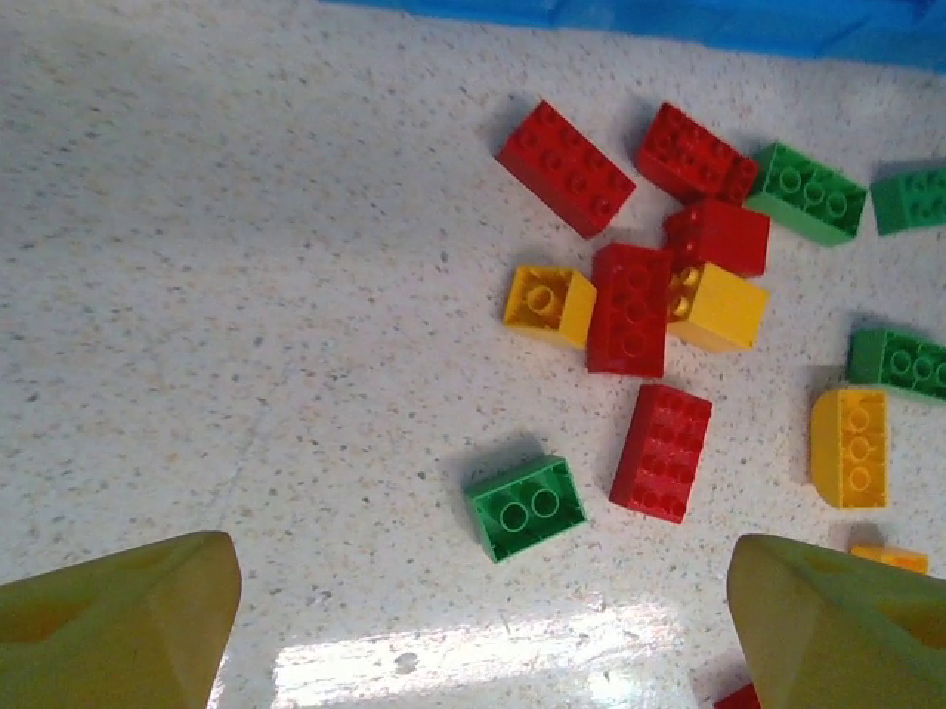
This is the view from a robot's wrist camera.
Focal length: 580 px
<question>If this photo were mirrored left to right, would the green brick at (806, 195) end up on the left half? Format: JSON</question>
<answer>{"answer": "yes"}</answer>
<question>Poking the green brick at (806, 195) so it moves toward the image's vertical centre line: left or right side? Format: JSON</question>
<answer>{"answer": "right"}</answer>
